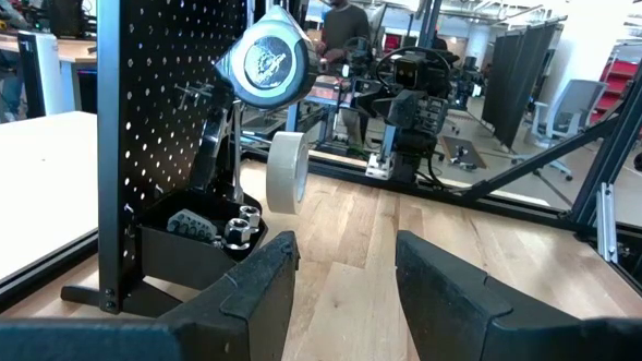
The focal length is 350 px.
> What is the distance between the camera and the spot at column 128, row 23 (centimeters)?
Depth: 24.3 cm.
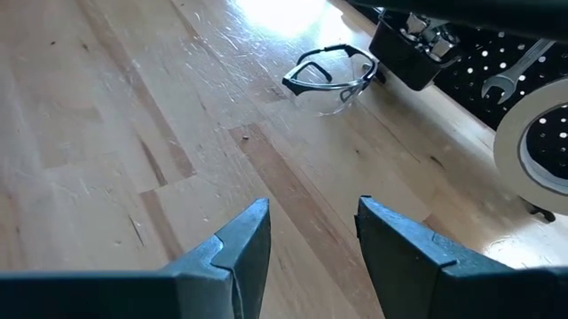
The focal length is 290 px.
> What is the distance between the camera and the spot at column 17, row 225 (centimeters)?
Depth: 16.5 cm.
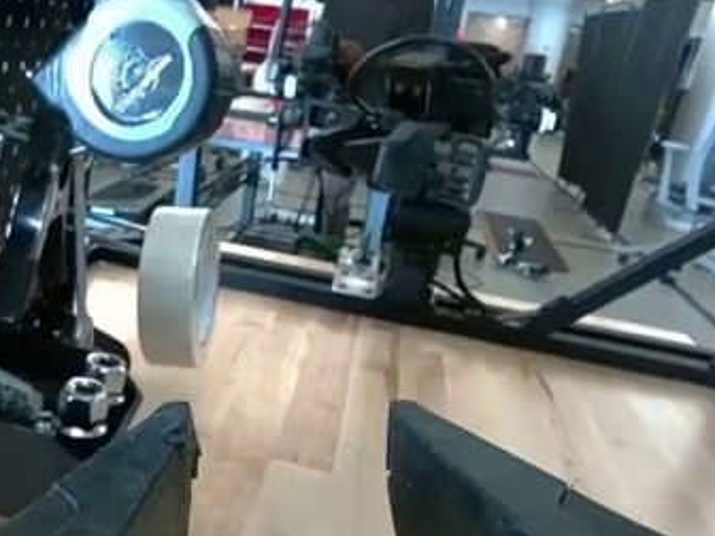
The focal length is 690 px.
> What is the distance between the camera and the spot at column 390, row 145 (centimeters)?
Depth: 57.3 cm.
